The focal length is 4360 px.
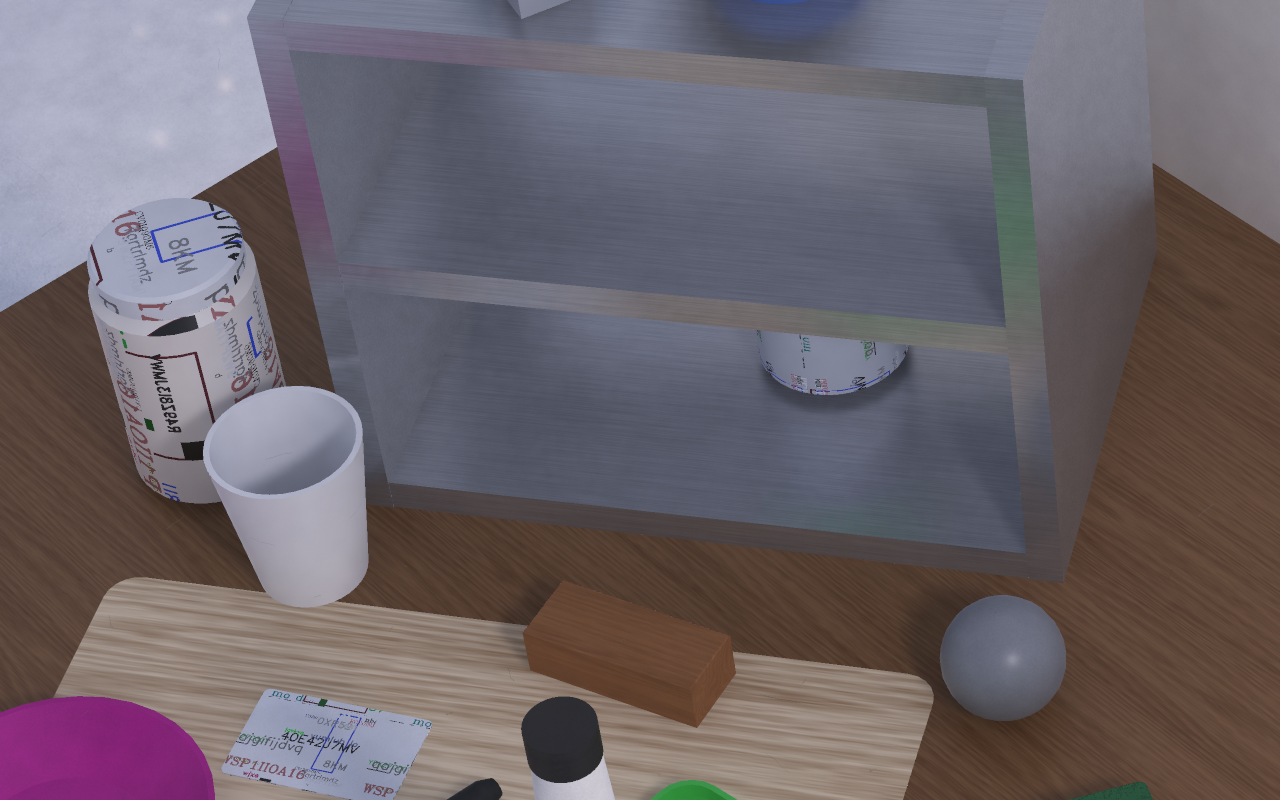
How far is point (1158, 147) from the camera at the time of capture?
2224 mm

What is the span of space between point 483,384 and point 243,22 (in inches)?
64.10

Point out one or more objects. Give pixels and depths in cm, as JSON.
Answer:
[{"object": "cup", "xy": [294, 490], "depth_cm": 209.9}, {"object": "ball", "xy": [1003, 658], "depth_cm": 193.3}]

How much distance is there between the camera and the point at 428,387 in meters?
2.15

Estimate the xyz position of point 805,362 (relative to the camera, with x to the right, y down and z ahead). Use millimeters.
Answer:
(80, -18, 2097)

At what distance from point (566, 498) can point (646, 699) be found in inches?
5.25

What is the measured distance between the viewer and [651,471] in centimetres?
209.4

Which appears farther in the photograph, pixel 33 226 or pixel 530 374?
pixel 33 226

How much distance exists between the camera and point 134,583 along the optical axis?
6.907ft

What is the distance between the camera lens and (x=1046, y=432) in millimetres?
1964

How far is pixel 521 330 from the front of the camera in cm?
217.8

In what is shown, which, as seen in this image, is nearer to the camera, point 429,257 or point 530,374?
point 429,257

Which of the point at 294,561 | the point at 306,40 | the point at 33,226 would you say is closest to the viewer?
the point at 306,40

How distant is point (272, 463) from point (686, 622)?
226 millimetres

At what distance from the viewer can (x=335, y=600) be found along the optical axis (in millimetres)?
2080

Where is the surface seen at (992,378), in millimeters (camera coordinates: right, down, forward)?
(171, -10, 2111)

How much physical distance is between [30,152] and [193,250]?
63.14 inches

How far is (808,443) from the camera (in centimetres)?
209.4
